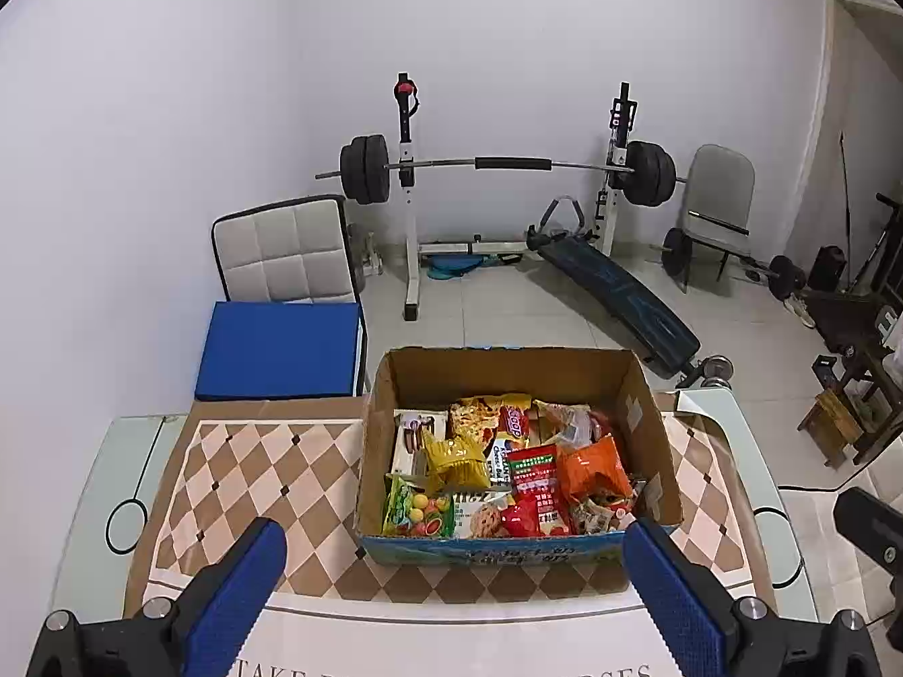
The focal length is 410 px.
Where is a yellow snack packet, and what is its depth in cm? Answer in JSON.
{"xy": [454, 463], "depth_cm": 44.4}
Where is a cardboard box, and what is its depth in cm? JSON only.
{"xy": [413, 377], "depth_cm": 55.2}
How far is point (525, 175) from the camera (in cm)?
186.0
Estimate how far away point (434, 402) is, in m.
0.581
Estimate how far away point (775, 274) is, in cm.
197.7
